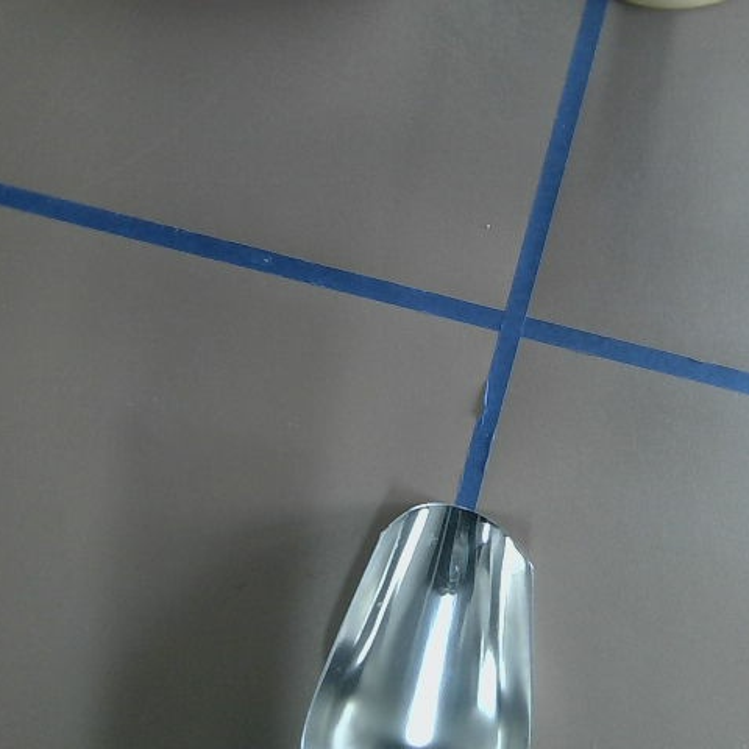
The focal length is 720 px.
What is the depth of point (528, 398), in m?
0.34
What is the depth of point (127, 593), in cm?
33.6
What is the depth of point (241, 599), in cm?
33.8
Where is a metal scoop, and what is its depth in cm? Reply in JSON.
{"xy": [429, 663], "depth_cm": 31.6}
